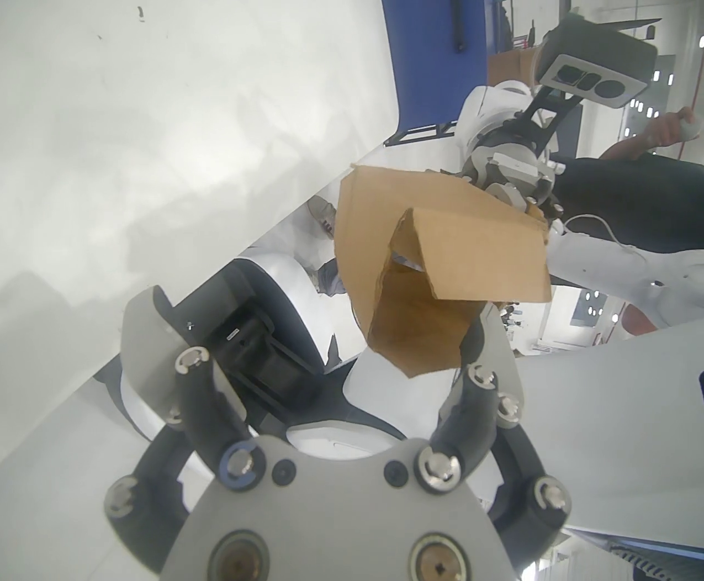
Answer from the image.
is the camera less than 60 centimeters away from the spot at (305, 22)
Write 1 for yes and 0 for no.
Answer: 1
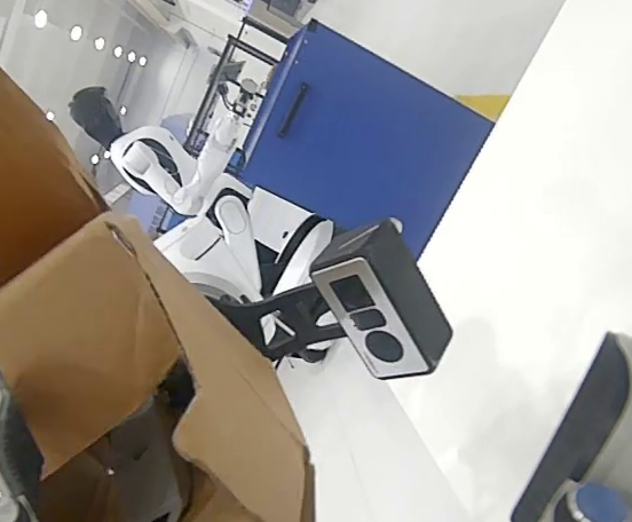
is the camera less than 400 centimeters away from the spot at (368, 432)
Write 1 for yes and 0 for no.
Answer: 1
